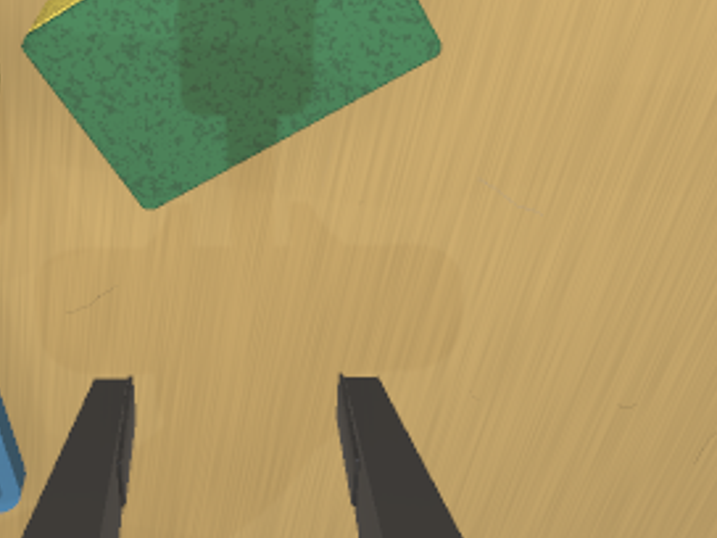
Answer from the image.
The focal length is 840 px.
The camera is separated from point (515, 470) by 398mm.
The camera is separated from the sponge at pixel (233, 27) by 224mm.
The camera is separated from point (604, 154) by 311mm.
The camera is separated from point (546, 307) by 348mm.
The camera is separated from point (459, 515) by 410mm.
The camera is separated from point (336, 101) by 242mm.
